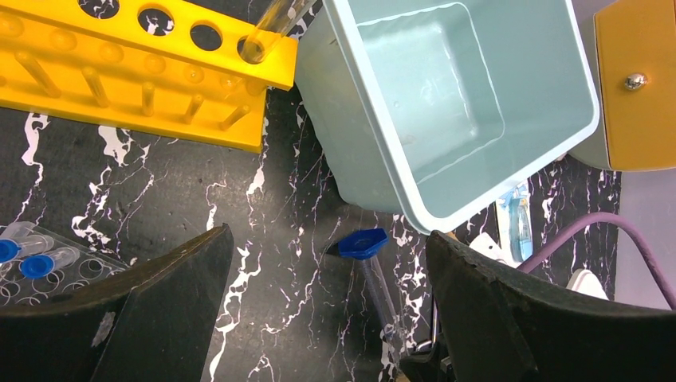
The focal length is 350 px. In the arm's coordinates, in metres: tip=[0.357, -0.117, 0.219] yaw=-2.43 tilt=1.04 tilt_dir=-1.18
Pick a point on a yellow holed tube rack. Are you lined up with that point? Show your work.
Yellow holed tube rack: at (92, 72)
Going straight down, the gripper lands at: (227, 228)
Gap right in the picture ≈ -0.104 m
Gap up in the picture ≈ 0.102 m
Picture right, in the arm's axes = (cos(yaw), sin(yaw)) = (cos(-2.43), sin(-2.43)) = (-0.757, -0.653)
Picture up, in the arm's axes = (-sin(yaw), cos(yaw)) = (0.653, -0.757)
Move = gap right × picture right + gap up × picture up = -0.104 × (-0.757, -0.653) + 0.102 × (0.653, -0.757) = (0.145, -0.009) m
Goal = tip + move = (0.357, -0.117) + (0.145, -0.009) = (0.502, -0.126) m
Distance to move = √(0.145² + (-0.009)²) = 0.145 m
Lined up (within 0.02 m)? 0.145 ≥ 0.02, so no
